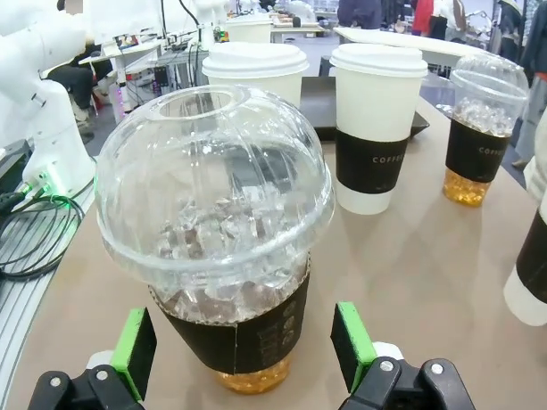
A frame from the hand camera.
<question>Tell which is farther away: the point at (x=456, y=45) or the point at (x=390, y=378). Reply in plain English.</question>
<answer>I'd go with the point at (x=456, y=45).</answer>
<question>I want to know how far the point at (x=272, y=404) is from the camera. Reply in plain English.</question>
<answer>It's 18.1cm away.</answer>
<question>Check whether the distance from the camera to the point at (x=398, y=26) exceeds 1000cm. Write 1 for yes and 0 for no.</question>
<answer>0</answer>
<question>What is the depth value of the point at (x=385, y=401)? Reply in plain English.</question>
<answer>It's roughly 6.9cm from the lens.</answer>
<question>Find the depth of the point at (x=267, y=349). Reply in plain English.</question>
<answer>Roughly 13.8cm from the viewpoint.</answer>
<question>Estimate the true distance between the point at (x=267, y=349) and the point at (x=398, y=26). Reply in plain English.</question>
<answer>Close to 711.7cm.</answer>
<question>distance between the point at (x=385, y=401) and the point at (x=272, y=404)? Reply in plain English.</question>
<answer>Approximately 13.9cm.</answer>
